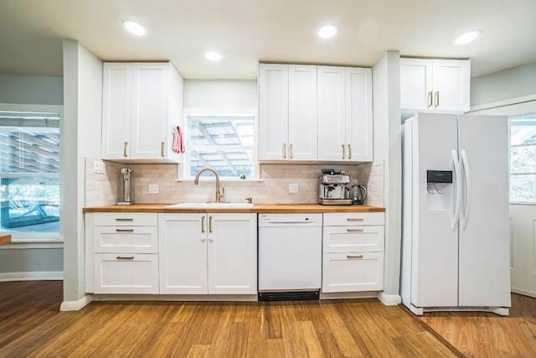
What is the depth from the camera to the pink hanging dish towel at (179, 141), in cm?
277.1
